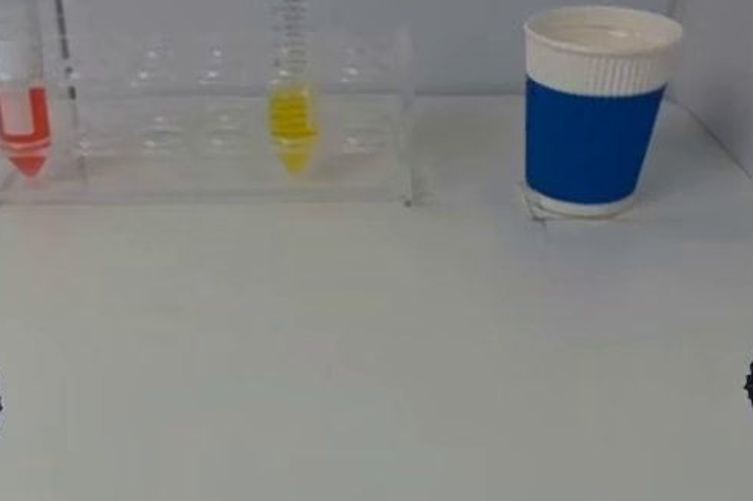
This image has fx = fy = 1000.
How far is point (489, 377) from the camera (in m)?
0.41
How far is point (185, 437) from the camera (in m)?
0.38
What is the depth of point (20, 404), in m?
0.40
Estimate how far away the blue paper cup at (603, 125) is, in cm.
51.0
